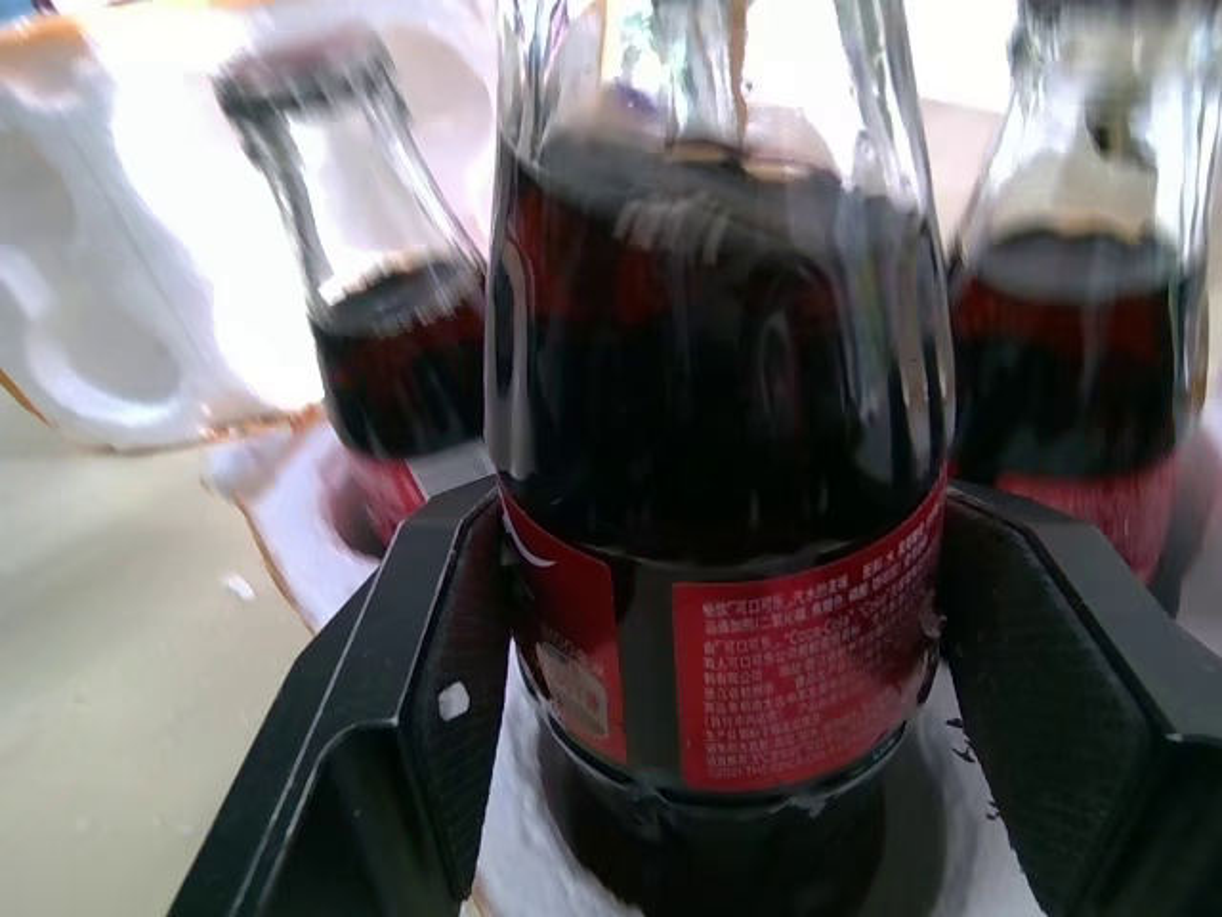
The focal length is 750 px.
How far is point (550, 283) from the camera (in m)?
0.068
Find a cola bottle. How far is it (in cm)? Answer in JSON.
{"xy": [718, 352], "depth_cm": 6.3}
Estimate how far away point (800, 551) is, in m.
0.065
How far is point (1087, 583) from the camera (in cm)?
6.5
